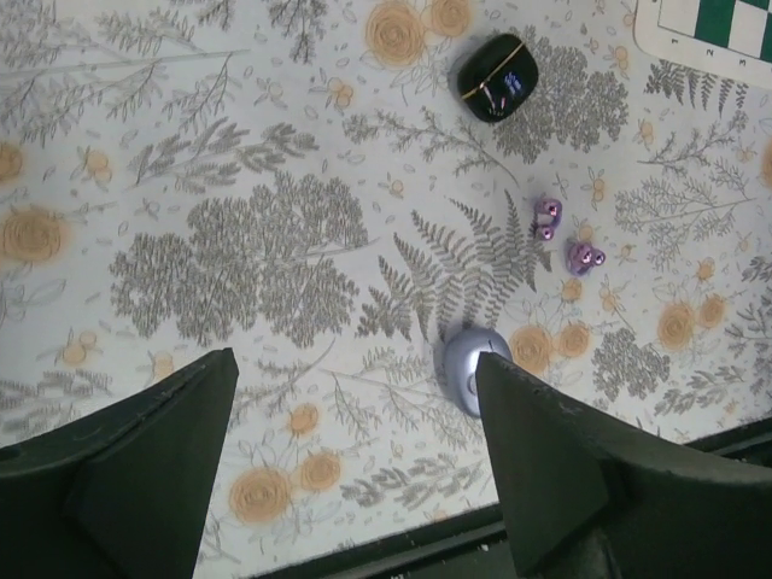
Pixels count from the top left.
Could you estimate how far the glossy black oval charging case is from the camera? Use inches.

approx. 12.7 in

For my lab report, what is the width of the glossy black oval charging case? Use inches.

approx. 2.0 in

